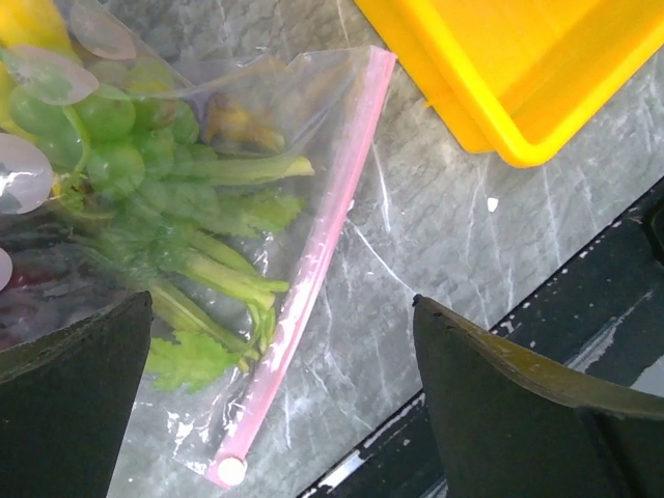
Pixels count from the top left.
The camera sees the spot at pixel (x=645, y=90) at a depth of 36 cm.
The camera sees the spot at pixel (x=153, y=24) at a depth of 25 cm.
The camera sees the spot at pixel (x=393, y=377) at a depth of 31 cm.
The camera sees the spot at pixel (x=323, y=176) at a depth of 27 cm.
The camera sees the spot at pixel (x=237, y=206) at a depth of 25 cm.
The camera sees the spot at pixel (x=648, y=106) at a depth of 36 cm.
